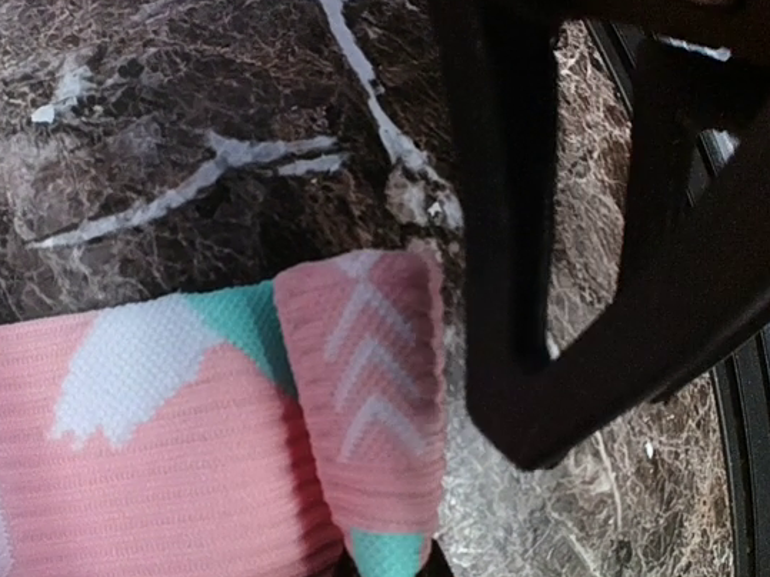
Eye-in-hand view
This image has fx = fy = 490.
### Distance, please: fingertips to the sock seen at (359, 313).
It measures 5.5 cm.

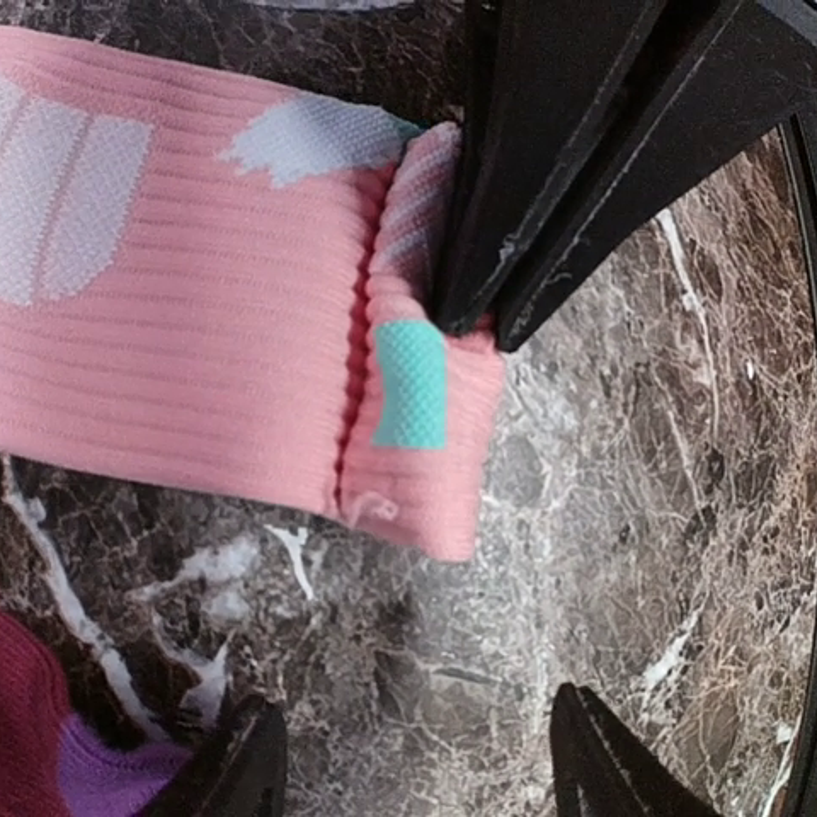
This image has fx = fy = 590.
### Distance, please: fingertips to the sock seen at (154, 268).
It measures 9.3 cm.

